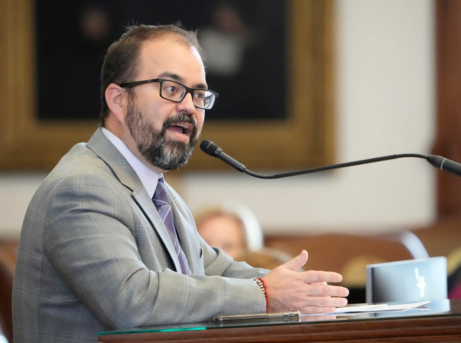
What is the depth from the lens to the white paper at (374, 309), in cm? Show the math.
Edge pixels: (300, 314), (422, 306)
Real size across the view ≈ 20.7 cm
Size in the image = √((422 − 300)² + (314 − 306)²) = 122 px
Focal length ≈ 2920 px
Depth = focal length × real size / size in the image = 2920 × 20.7 / 122 = 495.4 cm
